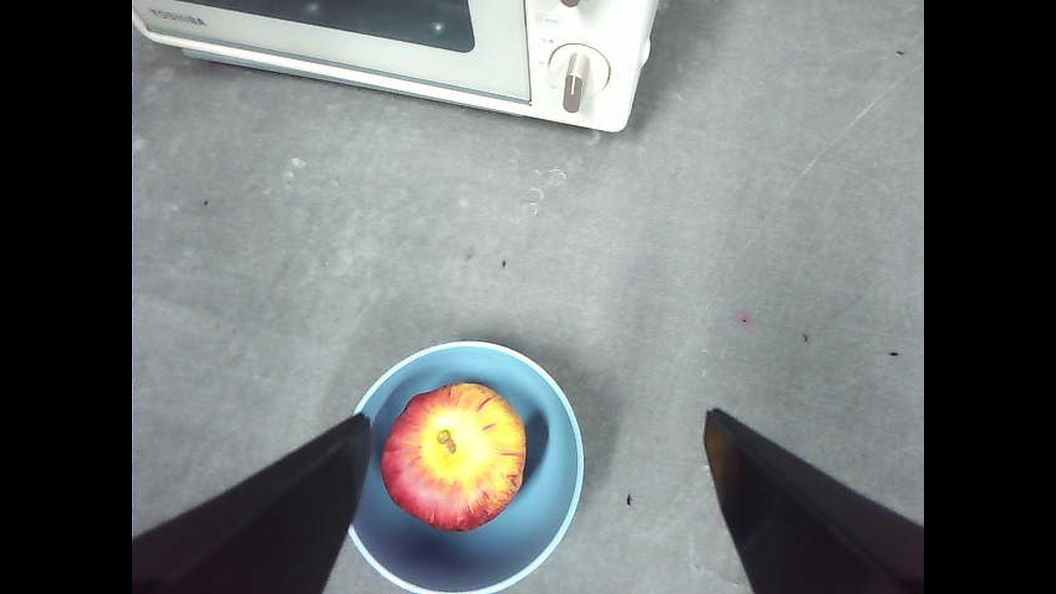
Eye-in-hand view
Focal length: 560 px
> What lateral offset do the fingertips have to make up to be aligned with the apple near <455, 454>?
The side-to-side move that centers the gripper on the apple near <455, 454> is 40 millimeters left.
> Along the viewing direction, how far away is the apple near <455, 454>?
The distance from the camera to the apple near <455, 454> is 267 millimeters.
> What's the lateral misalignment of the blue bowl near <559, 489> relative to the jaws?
Compared with the fingertips, the blue bowl near <559, 489> sits off to the side by 10 millimeters right.
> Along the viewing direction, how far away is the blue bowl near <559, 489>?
Seen from the camera, the blue bowl near <559, 489> lies at a depth of 284 millimeters.
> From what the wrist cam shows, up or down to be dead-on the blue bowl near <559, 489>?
Judging by the wrist camera, the tool tip reaches alignment with the blue bowl near <559, 489> by moving down.
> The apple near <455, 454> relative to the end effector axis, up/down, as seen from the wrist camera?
Measured in the wrist cam image, the apple near <455, 454>'s vertical distance from the end effector's aim line is 95 millimeters down.
